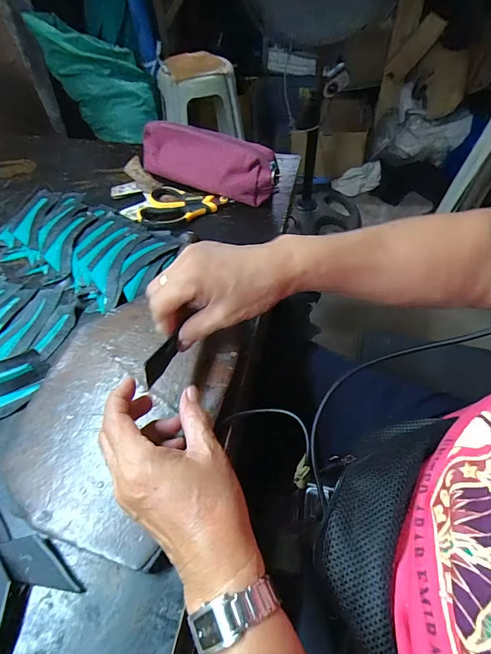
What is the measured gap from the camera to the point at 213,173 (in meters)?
0.510

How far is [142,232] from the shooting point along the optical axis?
0.492m

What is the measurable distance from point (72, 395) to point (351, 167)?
1707 millimetres

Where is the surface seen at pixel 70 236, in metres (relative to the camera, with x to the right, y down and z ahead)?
(-0.229, -0.119, 0.476)

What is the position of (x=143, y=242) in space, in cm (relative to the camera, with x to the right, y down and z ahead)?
(-13.2, -11.0, 47.2)

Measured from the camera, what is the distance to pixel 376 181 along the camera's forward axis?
169.2 cm

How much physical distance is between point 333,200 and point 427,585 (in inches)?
65.02

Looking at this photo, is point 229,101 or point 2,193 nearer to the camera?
point 2,193

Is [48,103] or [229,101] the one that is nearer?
[229,101]

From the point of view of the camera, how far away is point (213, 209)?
518 mm

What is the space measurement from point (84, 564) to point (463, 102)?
1869mm

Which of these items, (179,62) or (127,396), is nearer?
(127,396)

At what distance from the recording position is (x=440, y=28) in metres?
1.336

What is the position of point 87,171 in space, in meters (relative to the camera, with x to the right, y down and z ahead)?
(-0.264, -0.260, 0.608)

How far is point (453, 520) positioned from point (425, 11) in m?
1.729

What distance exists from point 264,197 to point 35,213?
1.089ft

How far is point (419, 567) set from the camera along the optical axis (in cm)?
23.0

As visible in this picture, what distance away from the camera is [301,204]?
1562 mm

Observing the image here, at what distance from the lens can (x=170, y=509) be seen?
0.217 meters

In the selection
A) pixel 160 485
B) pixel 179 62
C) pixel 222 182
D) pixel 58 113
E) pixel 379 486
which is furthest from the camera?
pixel 58 113

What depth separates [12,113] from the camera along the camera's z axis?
1498mm

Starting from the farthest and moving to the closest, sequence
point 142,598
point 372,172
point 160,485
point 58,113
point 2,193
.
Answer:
point 58,113 → point 372,172 → point 2,193 → point 142,598 → point 160,485

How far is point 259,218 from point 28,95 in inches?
69.15
